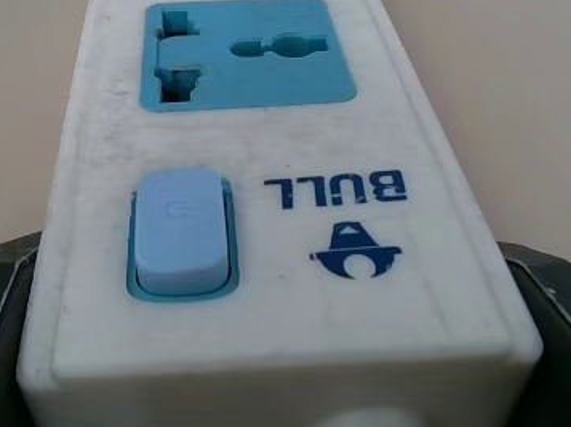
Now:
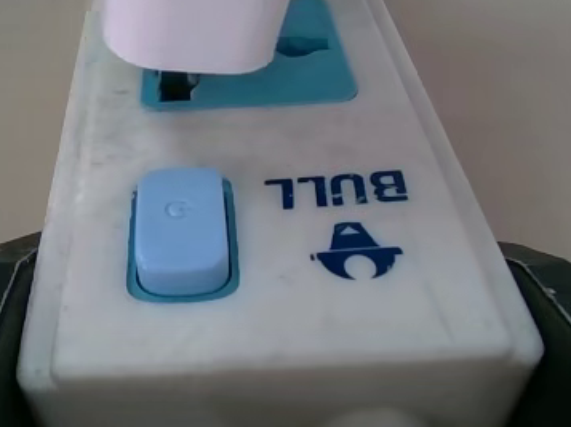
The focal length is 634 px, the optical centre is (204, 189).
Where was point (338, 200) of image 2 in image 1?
moved
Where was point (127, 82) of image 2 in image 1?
moved
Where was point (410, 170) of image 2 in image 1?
moved
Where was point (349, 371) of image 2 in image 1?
moved
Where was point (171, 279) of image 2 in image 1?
moved
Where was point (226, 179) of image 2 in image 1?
moved
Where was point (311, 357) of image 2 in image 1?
moved
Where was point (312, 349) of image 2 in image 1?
moved
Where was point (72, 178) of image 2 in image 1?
moved
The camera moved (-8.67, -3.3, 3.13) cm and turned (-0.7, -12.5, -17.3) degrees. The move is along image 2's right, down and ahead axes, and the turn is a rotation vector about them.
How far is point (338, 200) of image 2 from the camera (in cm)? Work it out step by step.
In image 1: it moved, so can't triangulate
Depth ~ 7.8 cm
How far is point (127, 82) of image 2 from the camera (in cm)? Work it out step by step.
In image 1: it moved, so can't triangulate
Depth ~ 9.8 cm
